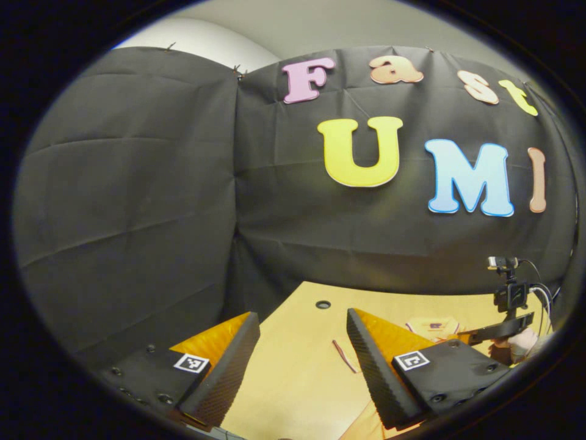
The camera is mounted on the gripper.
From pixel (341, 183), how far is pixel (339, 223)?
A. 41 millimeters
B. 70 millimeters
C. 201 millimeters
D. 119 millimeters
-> C
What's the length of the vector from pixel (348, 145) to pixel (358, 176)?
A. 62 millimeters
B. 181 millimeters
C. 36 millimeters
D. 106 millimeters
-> B
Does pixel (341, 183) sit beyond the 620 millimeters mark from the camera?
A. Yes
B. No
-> A
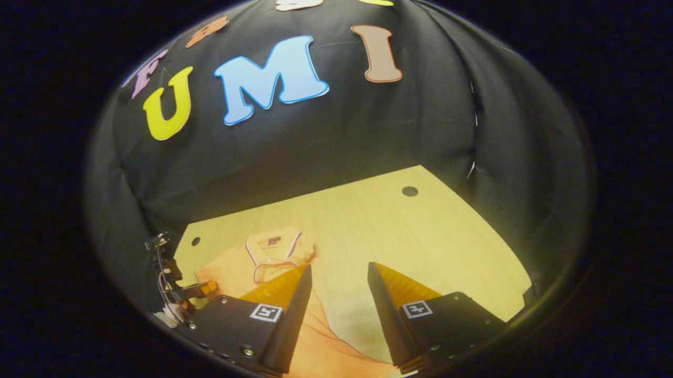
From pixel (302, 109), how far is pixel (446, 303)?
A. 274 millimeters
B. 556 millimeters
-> B
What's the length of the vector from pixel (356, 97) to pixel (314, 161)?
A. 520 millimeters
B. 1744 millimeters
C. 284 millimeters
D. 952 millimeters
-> C
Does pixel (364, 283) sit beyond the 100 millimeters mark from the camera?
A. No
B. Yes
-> B
